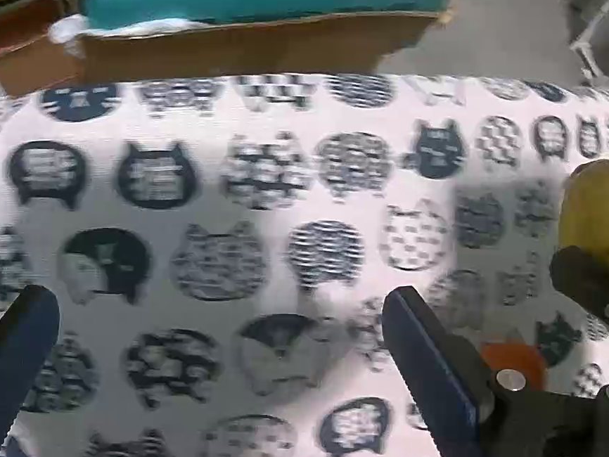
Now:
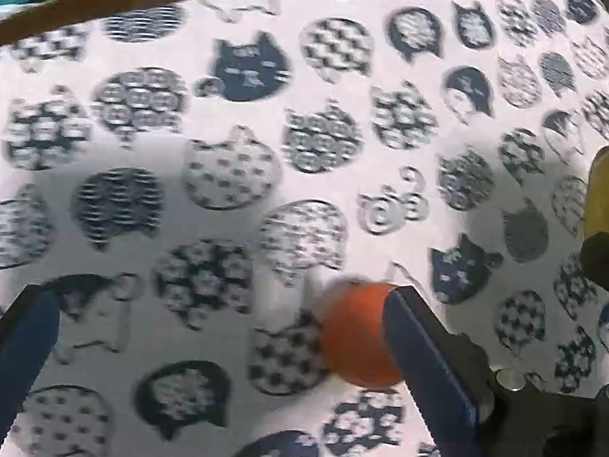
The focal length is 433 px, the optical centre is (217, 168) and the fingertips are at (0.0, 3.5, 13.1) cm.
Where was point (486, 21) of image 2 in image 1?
[597, 134]
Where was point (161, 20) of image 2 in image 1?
[375, 90]
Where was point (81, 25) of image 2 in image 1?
[305, 76]
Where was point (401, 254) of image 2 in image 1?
[518, 323]
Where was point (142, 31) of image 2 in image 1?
[360, 97]
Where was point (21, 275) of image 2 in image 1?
[230, 309]
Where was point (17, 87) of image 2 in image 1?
[241, 123]
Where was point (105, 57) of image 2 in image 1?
[329, 114]
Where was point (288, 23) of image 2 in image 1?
[469, 115]
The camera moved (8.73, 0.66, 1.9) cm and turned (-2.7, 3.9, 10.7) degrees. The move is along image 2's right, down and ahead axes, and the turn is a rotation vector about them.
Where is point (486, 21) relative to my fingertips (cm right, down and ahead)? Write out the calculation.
Same point in image 1: (597, 134)
Lens distortion: too large to triangulate
Depth ≈ 23.3 cm
Right of the camera ≈ 17.7 cm
Down from the camera ≈ -9.7 cm
From the fingertips = (right, down, depth) - fingertips = (17.7, -9.7, 23.3) - (0.0, 3.5, 13.1) = (17.7, -13.2, 10.2) cm
Is that point where the fingertips would close? no
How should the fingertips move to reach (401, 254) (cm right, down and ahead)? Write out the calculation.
Same point in image 1: (518, 323)
Lens distortion: too large to triangulate
Depth ≈ 19.2 cm
Right of the camera ≈ 8.8 cm
Down from the camera ≈ 4.1 cm
From the fingertips = (right, down, depth) - fingertips = (8.8, 4.1, 19.2) - (0.0, 3.5, 13.1) = (8.8, 0.6, 6.1) cm
Is that point where the fingertips would close? no
